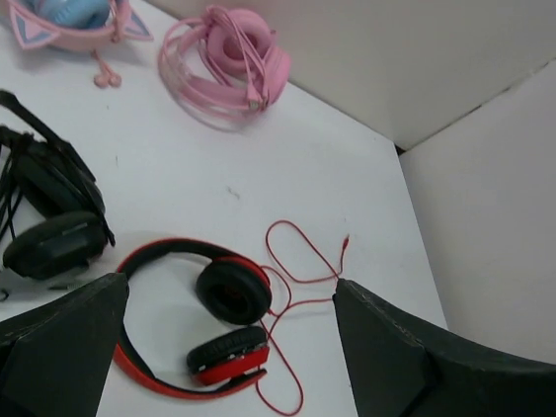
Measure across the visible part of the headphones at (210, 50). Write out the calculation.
True span ≈ 19.0 cm
Edges: (173, 26), (280, 95)
Span in the image = √((280 - 173)² + (95 - 26)²) = 127 px
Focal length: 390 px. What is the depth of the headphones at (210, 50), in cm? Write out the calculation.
Distance from the camera = focal length × true span / span in the image = 390 × 19.0 / 127 = 58.3 cm
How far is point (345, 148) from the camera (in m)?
0.835
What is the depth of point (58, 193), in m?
0.341
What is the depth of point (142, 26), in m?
0.506
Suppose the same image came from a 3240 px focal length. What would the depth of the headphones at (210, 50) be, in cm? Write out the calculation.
Distance from the camera = focal length × true span / span in the image = 3240 × 19.0 / 127 = 484.7 cm
